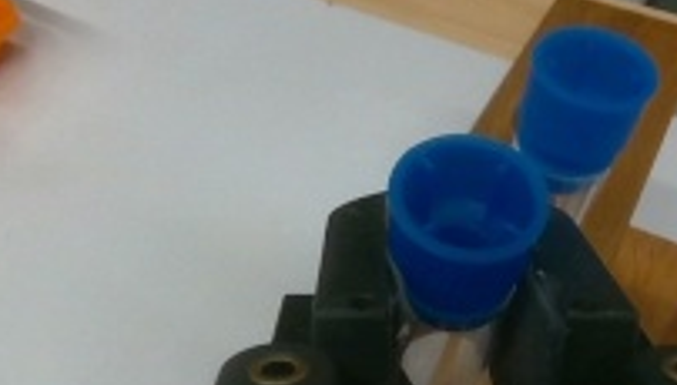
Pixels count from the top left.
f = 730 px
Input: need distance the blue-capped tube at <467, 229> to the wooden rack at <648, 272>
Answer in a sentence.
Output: The blue-capped tube at <467, 229> and the wooden rack at <648, 272> sit about 13.5 cm from each other.
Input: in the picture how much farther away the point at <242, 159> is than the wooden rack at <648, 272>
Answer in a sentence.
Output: The point at <242, 159> sits deeper in the scene than the wooden rack at <648, 272>, by 6.2 cm.
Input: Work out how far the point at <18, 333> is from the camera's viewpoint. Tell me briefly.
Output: The scene depth at the point at <18, 333> is 21.8 cm.
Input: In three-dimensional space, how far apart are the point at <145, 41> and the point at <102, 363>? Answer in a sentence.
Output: Measured point to point, the point at <145, 41> and the point at <102, 363> are 15.5 cm apart.
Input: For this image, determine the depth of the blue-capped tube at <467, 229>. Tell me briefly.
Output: The blue-capped tube at <467, 229> sits 8.8 cm from the camera.
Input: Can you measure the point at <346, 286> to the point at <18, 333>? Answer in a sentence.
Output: The direct distance between the point at <346, 286> and the point at <18, 333> works out to 16.9 cm.
